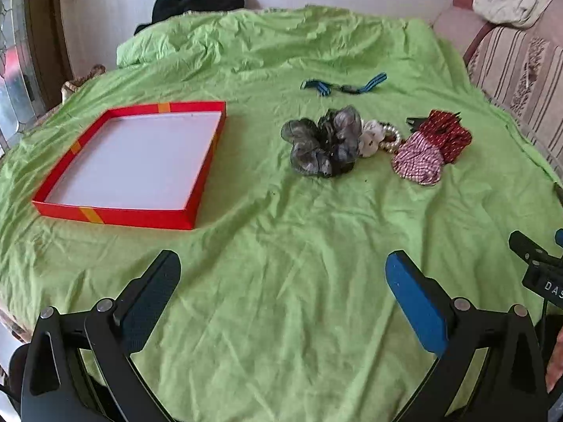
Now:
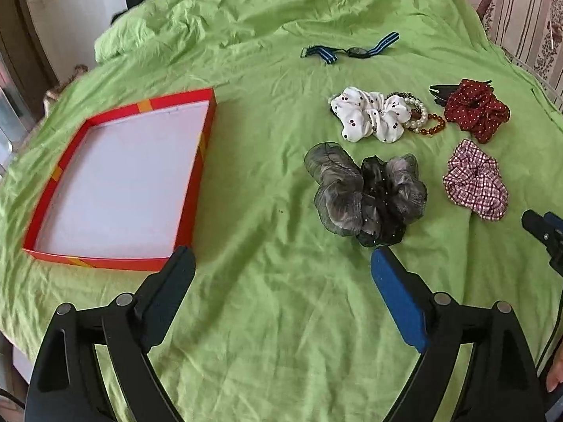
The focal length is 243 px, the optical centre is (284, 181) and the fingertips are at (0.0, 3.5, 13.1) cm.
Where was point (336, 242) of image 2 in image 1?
[314, 218]
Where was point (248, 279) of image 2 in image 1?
[242, 237]
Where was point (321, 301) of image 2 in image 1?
[300, 258]
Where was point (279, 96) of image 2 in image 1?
[279, 116]
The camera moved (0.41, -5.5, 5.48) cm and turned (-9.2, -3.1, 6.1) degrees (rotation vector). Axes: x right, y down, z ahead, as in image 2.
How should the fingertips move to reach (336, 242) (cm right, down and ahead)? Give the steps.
In image 1: (314, 218)
Lens distortion: small
Without the rotation = (314, 218) rotated by (9.2, 3.1, -6.1) degrees = (329, 175)
Parallax in y = 175 - 242 = -67 px
Pixels from centre = 175 - 181 = -6 px
Depth = (focal length * move down - pixels from centre * move ahead) / parallax = (243 * (-5.5) - (-6) * 5.48) / (-67) = (-1336.5 - (-32.88)) / (-67) = -1303.62 / (-67) = 19.5 cm
Right of the camera ≈ 4.3 cm
Down from the camera ≈ 5.1 cm
Offset = (right, down, depth) - fingertips = (4.3, 5.1, 19.5) - (0.0, 3.5, 13.1) = (4.3, 1.6, 6.4) cm
Would closing now pinch that exact spot? no
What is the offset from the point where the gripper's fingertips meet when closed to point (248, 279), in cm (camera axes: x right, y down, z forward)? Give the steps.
In image 1: (242, 237)
Lens distortion: small
Without the rotation = (242, 237) rotated by (9.2, 3.1, -6.1) degrees = (260, 200)
Parallax in y = 200 - 279 = -79 px
Pixels from centre = 200 - 181 = 19 px
Depth = (focal length * move down - pixels from centre * move ahead) / parallax = (243 * (-5.5) - 19 * 5.48) / (-79) = (-1336.5 - 104.12) / (-79) = -1440.62 / (-79) = 18.2 cm
Right of the camera ≈ -2.9 cm
Down from the camera ≈ 7.9 cm
Offset = (right, down, depth) - fingertips = (-2.9, 7.9, 18.2) - (0.0, 3.5, 13.1) = (-2.9, 4.4, 5.1) cm
Would closing now pinch that exact spot? no
